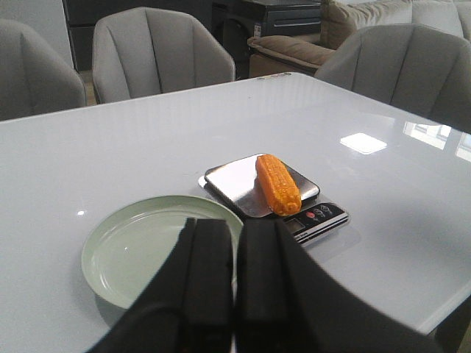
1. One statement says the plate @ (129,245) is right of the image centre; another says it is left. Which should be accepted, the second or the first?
The second
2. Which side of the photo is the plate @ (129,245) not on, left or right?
Right
